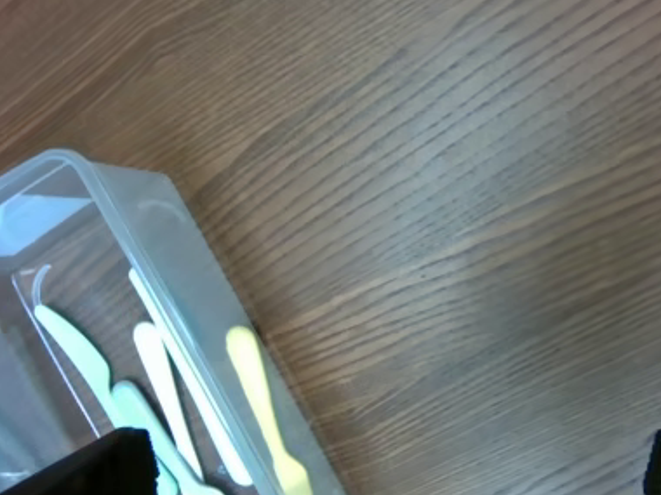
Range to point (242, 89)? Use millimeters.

Approx. 387 mm

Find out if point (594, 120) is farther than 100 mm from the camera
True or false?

True

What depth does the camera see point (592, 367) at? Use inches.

Approx. 13.2 in

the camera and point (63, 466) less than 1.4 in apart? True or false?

False

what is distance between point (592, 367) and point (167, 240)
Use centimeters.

Approx. 27.4 cm

